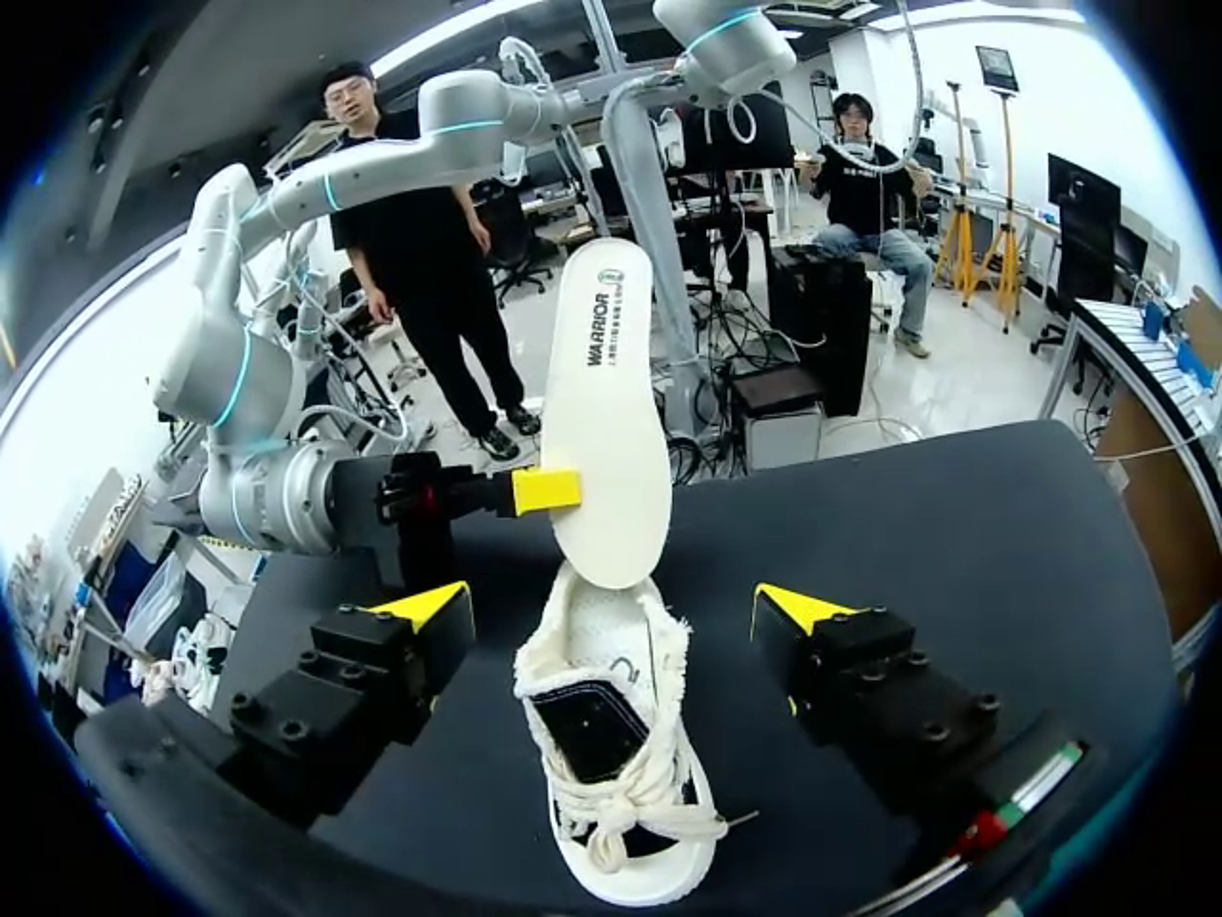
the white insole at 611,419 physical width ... 7.0 cm
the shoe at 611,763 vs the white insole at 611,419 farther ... the white insole
